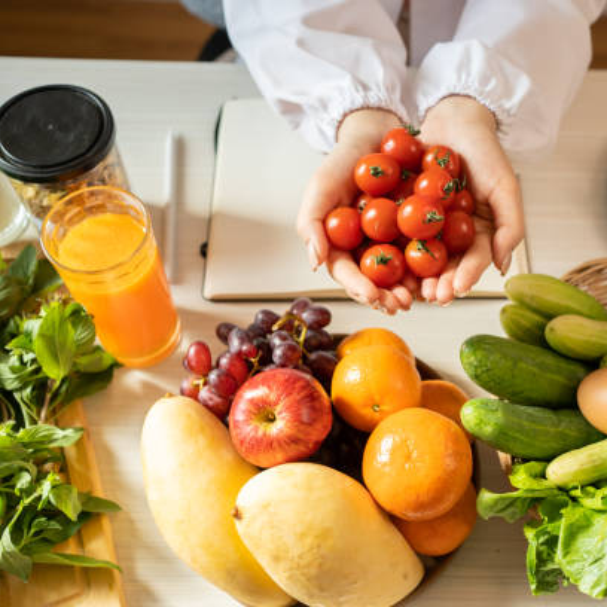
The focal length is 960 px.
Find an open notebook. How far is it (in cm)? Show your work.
Position in the image: (271, 214)
Edge pixels: (214, 167), (500, 295)
Apparent span = √((500 - 214)² + (295 - 167)²) = 313 px
Real span ≈ 25.8 cm
Distance from the camera = focal length × real span / apparent span = 960 × 25.8 / 313 = 79.1 cm
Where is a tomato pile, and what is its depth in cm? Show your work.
Position in the image: (405, 210)
Edge pixels: (369, 278), (439, 146)
Apparent span = √((439 - 369)² + (278 - 146)²) = 149 px
Real span ≈ 11.0 cm
Distance from the camera = focal length × real span / apparent span = 960 × 11.0 / 149 = 70.9 cm
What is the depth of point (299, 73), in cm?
76.7
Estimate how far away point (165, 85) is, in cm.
86.0
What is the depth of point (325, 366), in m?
0.652
